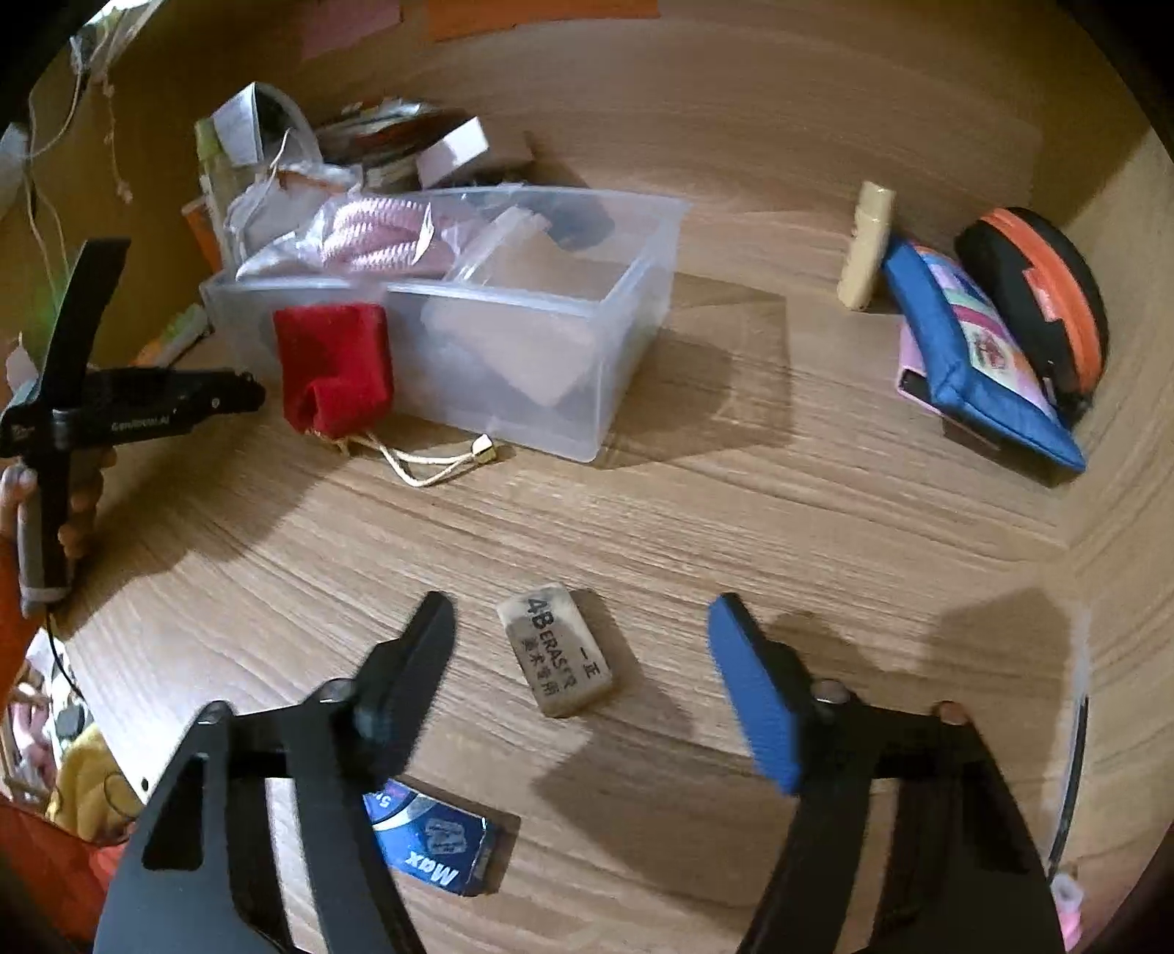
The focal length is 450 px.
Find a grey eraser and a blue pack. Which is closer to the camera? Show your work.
Grey eraser: at (558, 657), depth ≈ 12.8 cm
Blue pack: at (441, 845), depth ≈ 9.2 cm
Depths: 9.2 < 12.8
Closer to the camera: blue pack
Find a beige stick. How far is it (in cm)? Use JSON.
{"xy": [870, 243], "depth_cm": 23.3}
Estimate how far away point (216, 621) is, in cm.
14.3
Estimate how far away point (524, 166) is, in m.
0.33
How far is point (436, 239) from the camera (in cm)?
14.2
